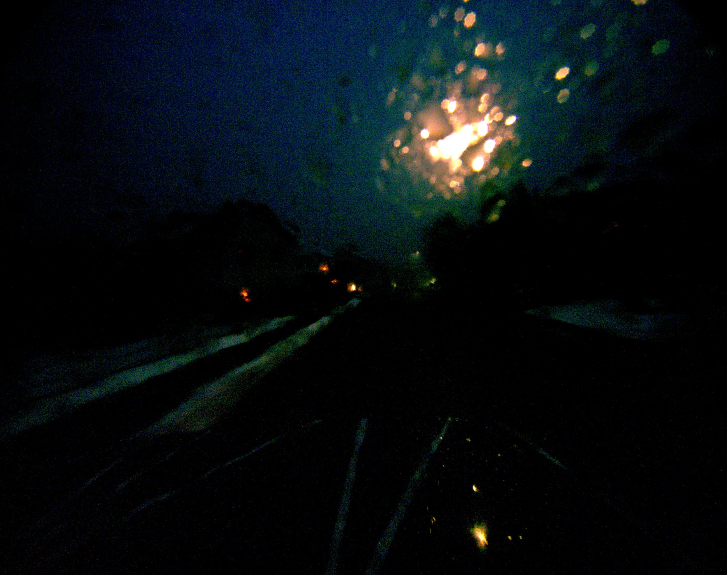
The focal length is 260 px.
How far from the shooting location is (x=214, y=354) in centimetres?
639

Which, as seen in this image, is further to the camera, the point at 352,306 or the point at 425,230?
the point at 425,230

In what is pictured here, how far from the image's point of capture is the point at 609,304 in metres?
9.93

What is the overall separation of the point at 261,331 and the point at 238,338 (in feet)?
4.20

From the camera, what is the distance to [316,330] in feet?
31.6

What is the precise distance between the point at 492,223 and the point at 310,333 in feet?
90.7

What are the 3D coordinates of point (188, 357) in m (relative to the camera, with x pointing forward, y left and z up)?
(6.03, 4.16, -1.58)

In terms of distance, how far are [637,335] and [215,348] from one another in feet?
35.7

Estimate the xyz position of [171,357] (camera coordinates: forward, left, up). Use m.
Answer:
(5.61, 4.25, -1.47)

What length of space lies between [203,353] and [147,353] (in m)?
2.58

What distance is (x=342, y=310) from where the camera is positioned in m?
16.0

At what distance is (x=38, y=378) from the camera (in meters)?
6.27

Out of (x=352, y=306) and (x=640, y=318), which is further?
(x=352, y=306)

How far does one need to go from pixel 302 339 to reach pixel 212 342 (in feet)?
8.21

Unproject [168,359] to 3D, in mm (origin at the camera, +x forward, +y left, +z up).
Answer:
(5767, 4445, -1568)

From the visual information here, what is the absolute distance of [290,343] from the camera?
290 inches

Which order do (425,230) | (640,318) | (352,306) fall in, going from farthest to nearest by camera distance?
1. (425,230)
2. (352,306)
3. (640,318)

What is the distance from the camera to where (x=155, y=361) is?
18.8 feet

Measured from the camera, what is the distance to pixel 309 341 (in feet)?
25.8

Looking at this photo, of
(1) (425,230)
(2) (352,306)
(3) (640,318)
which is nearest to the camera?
(3) (640,318)

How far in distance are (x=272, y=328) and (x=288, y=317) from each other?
274 cm

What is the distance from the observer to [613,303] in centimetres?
987
